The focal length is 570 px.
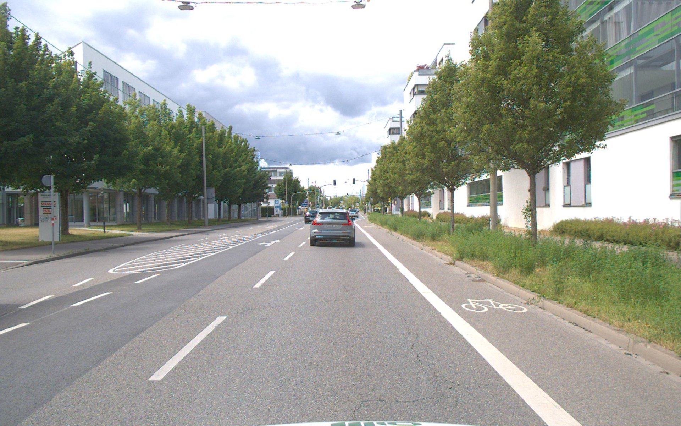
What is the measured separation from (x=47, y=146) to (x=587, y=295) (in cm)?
2339

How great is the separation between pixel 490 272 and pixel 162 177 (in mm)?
38942

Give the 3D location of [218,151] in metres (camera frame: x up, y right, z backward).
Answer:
(6.02, -13.78, -61.78)

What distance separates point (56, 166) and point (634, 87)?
29.7 meters

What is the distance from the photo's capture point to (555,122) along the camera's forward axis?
50.8 ft

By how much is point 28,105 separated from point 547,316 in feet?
74.3

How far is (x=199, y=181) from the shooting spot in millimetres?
59782

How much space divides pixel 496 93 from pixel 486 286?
5.28 metres

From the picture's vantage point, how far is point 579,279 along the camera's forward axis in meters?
9.85

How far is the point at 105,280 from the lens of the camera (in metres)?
13.1

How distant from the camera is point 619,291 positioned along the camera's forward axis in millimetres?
8801

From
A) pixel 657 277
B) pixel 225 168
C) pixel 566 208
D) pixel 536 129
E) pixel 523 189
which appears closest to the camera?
pixel 657 277

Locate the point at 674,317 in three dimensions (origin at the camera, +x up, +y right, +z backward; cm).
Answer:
(-112, 361, -628)

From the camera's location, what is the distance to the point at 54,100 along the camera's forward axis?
87.7ft

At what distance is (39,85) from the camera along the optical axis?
25590 mm

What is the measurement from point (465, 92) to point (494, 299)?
23.4 feet

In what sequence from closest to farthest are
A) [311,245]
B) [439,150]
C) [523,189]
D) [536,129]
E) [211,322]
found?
1. [211,322]
2. [536,129]
3. [311,245]
4. [439,150]
5. [523,189]

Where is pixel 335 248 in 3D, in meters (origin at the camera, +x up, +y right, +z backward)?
(-1.36, -0.38, -21.24)

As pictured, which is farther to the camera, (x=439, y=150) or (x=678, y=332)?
(x=439, y=150)

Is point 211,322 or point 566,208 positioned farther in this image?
point 566,208

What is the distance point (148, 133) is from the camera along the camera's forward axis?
4418 centimetres

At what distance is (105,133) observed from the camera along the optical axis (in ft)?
104

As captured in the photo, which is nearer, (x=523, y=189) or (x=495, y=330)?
(x=495, y=330)
